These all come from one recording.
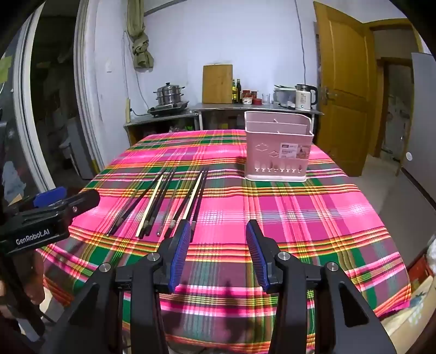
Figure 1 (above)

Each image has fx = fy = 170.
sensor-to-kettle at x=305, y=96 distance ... 1.149 metres
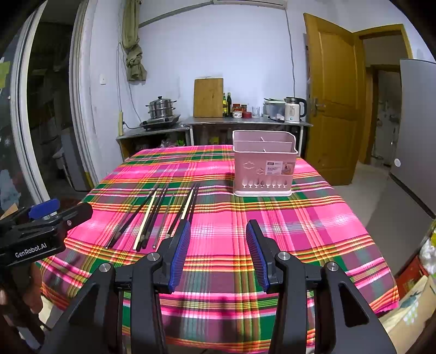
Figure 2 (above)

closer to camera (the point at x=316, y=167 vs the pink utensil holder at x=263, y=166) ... the pink utensil holder at x=263, y=166
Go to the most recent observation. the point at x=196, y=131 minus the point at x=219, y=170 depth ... 1.150 metres
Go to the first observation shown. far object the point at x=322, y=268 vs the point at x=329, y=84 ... the point at x=329, y=84
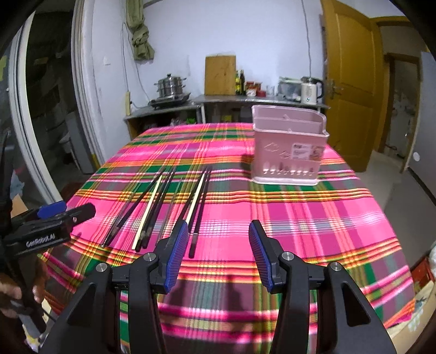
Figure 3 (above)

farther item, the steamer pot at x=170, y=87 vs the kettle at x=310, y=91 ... the steamer pot
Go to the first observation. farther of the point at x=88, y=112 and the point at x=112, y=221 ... the point at x=88, y=112
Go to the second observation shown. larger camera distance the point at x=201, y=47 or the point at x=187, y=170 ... the point at x=201, y=47
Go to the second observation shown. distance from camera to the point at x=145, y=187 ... 0.457 metres
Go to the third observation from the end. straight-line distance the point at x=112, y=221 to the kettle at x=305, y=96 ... 1.526 metres
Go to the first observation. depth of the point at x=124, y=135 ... 1.405 metres
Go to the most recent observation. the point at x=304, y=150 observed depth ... 0.280 metres
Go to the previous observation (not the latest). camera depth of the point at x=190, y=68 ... 1.518 metres
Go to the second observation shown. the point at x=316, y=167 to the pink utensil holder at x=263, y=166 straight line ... 1.579 metres
